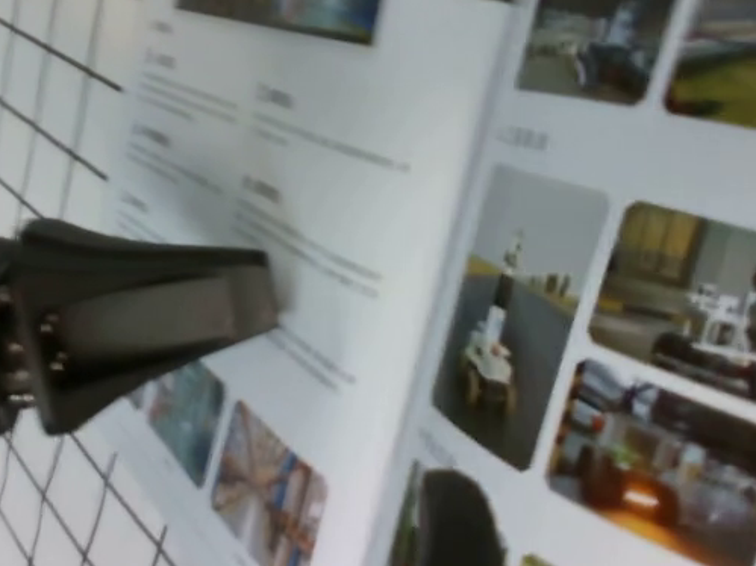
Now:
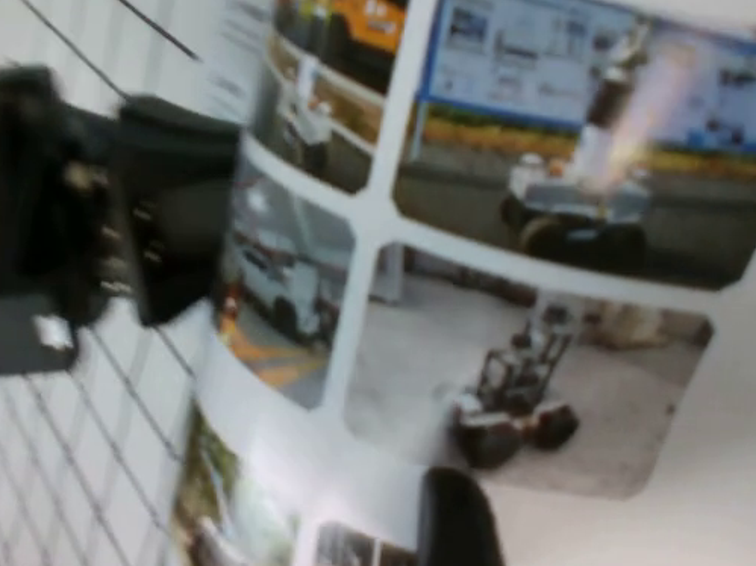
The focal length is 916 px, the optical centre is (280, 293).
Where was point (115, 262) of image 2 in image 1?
[23, 375]
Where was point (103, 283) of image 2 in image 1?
[12, 396]
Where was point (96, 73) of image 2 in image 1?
[10, 193]
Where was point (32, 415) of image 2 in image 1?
out of view
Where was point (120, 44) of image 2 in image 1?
[34, 166]
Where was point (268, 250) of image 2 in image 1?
moved
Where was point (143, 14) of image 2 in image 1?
[55, 139]
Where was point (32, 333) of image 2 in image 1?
out of view
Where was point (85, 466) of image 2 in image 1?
out of view
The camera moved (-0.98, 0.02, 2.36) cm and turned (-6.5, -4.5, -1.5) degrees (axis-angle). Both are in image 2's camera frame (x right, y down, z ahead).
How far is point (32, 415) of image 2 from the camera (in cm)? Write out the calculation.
Same point in image 1: out of view, so can't triangulate
Estimated depth ≈ 59.5 cm
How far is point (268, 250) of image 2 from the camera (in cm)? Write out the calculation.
Same point in image 1: it moved, so can't triangulate
Estimated depth ≈ 14.6 cm
